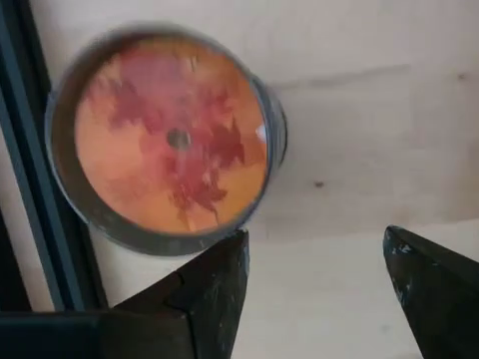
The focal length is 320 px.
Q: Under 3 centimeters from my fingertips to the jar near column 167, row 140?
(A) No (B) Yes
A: A
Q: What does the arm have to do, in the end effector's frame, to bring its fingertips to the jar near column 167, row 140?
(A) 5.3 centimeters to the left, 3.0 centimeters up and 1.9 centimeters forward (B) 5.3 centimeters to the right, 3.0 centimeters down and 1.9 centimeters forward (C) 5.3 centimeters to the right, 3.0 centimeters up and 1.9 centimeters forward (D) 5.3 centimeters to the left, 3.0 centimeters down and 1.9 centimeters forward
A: A
